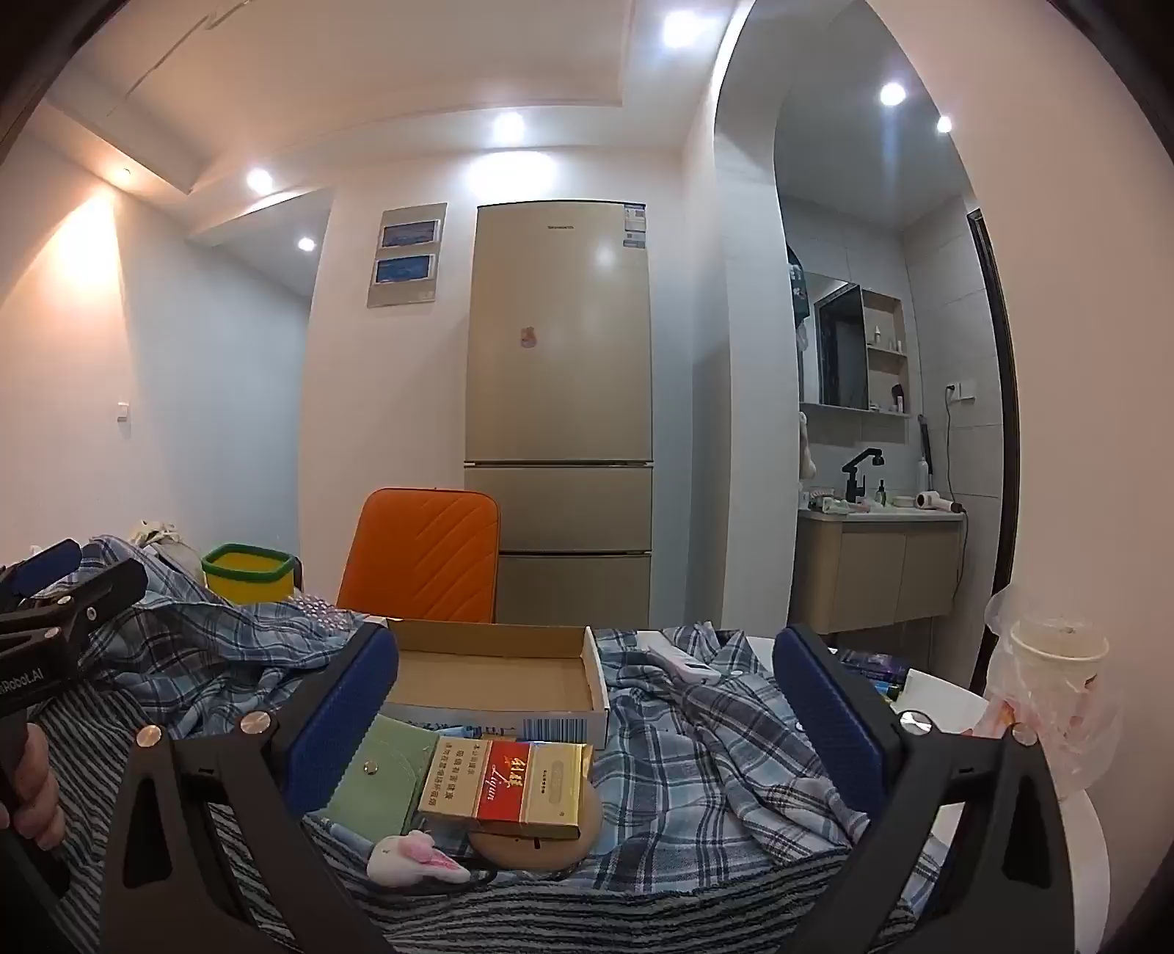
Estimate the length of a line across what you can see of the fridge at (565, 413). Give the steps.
Physical size ≈ 50.5 cm
Endpoints: (467, 412), (651, 415)
Apparent size = √((651 − 467)² + (415 − 412)²) = 184 px
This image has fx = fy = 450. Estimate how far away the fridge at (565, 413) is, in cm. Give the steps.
Depth = focal length × physical size / apparent size = 450 × 50.5 / 184 = 123.5 cm
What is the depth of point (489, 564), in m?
0.748
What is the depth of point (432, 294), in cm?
166.4
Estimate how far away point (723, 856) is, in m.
0.189
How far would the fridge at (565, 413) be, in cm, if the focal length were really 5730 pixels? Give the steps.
Depth = focal length × physical size / apparent size = 5730 × 50.5 / 184 = 1572.6 cm
